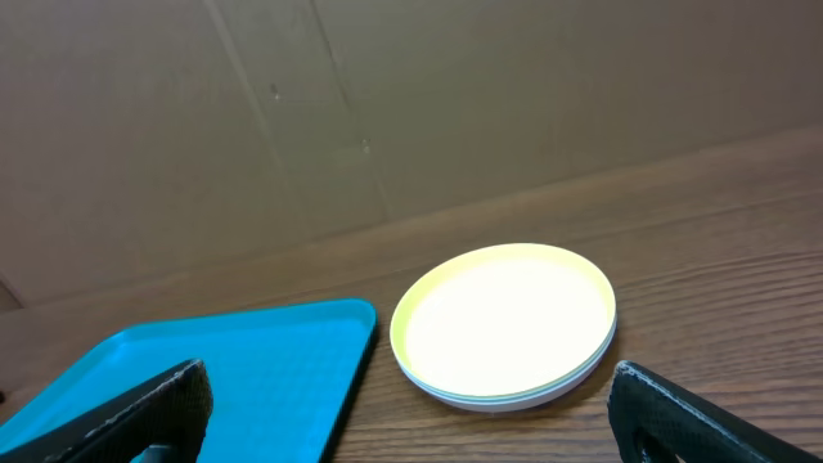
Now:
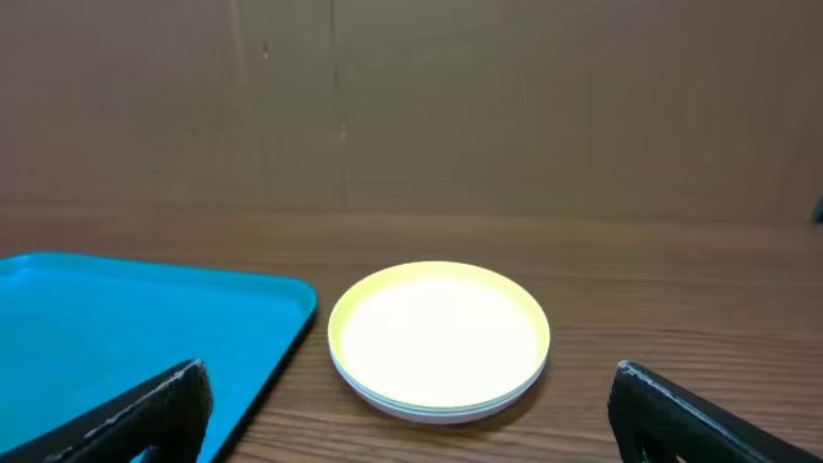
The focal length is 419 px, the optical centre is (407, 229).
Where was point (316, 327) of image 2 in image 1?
[382, 339]
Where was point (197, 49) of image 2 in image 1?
[216, 109]
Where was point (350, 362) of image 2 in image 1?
[417, 367]
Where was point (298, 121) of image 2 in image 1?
[322, 148]
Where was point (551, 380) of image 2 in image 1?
[627, 341]
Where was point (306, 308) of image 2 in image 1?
[368, 323]
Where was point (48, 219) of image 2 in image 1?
[133, 296]
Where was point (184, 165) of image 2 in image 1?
[233, 217]
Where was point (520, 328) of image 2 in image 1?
[583, 295]
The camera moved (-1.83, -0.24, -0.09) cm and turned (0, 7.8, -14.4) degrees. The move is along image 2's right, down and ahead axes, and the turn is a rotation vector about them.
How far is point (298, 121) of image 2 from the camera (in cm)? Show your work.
In image 1: (322, 148)
Lens distortion: small
Corrected for the turn = (322, 148) rotated by (0, -7.8, 14.4) degrees = (285, 119)
Disparity in x = 285 − 298 = -13 px
Pixels from centre = 285 − 407 = -122 px
Depth = (focal length × move right − pixels from centre × move ahead) ÷ disparity = (419 × (-1.83) − (-122) × (-0.09)) ÷ (-13) = (-766.77 − 10.98) ÷ (-13) = -777.75 ÷ (-13) = 59.8 cm
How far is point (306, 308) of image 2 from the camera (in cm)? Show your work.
In image 1: (368, 323)
Lens distortion: small
Corrected for the turn = (368, 323) rotated by (0, -7.8, 14.4) degrees = (287, 305)
Disparity in x = 287 − 306 = -19 px
Pixels from centre = 287 − 407 = -120 px
Depth = (focal length × move right − pixels from centre × move ahead) ÷ disparity = (419 × (-1.83) − (-120) × (-0.09)) ÷ (-19) = (-766.77 − 10.8) ÷ (-19) = -777.57 ÷ (-19) = 40.9 cm
